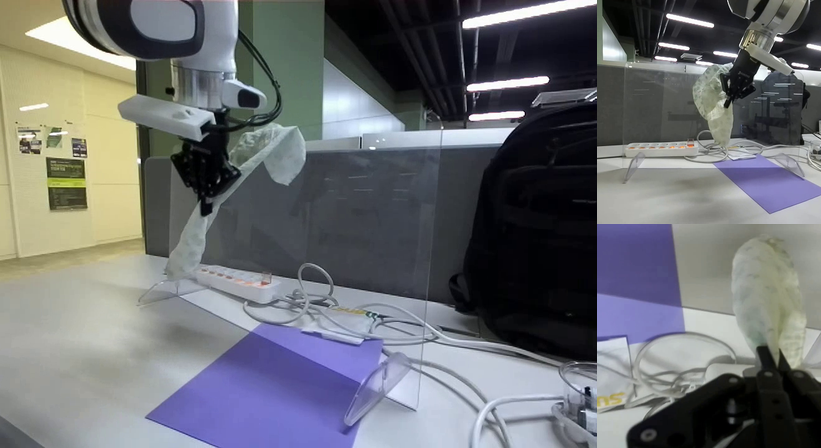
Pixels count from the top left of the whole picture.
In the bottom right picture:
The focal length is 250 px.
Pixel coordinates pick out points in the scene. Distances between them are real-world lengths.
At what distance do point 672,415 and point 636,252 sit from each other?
306 millimetres

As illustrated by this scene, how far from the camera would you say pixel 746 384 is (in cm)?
12.6

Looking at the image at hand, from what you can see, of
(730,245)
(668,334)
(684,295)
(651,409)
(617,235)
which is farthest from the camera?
(651,409)

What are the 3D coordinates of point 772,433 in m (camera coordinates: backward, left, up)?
(-0.078, -0.020, -0.030)

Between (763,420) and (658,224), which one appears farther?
(658,224)

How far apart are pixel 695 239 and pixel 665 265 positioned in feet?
0.187

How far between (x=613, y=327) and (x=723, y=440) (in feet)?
1.115

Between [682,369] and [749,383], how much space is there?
14.68 inches

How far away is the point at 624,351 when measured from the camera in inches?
17.16

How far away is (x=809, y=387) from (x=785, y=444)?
48 mm

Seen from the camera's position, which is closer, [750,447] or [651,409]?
[750,447]

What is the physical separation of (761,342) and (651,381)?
36.6cm

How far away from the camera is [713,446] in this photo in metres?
0.110

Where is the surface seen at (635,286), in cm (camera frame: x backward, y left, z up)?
(-37.9, 10.7, 7.3)

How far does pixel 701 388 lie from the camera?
114mm

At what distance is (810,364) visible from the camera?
1.844 feet

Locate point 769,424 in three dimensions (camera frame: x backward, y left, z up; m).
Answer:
(-0.084, -0.020, -0.030)

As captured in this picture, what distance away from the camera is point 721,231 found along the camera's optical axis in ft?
1.178

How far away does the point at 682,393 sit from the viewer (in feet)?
1.681

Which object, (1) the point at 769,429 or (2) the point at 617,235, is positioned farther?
(2) the point at 617,235

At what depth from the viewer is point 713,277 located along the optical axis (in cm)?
39.7

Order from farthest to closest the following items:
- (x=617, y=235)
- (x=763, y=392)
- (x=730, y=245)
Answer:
(x=730, y=245) → (x=617, y=235) → (x=763, y=392)

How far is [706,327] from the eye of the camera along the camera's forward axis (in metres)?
0.449
